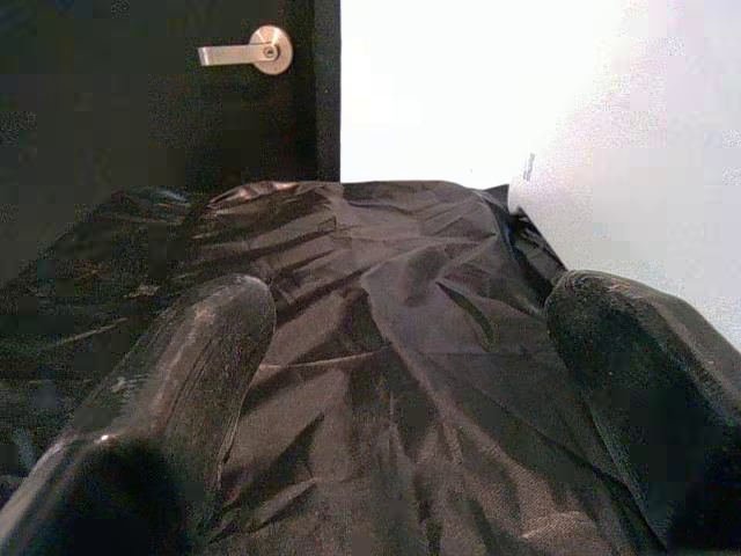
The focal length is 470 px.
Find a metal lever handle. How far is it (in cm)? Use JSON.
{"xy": [246, 51], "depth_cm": 67.2}
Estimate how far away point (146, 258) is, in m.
0.38
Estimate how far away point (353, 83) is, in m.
0.62
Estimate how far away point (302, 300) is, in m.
0.33
